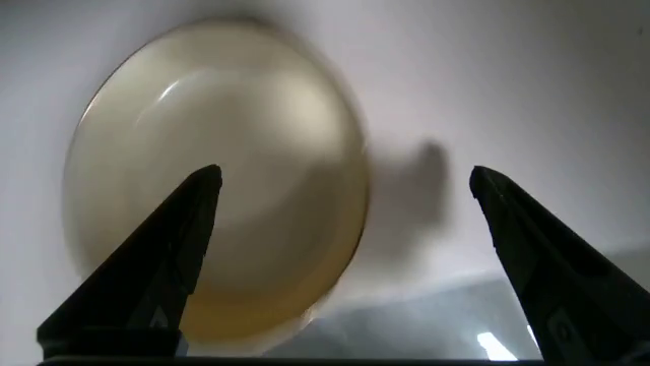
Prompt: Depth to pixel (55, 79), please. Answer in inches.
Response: 8 inches

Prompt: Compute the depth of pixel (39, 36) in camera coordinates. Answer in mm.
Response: 223 millimetres

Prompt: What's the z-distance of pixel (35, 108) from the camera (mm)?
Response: 213 millimetres

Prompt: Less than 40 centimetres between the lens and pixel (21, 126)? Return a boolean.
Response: true

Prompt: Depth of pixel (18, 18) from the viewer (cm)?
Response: 23 centimetres

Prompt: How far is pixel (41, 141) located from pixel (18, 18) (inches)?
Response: 4 inches

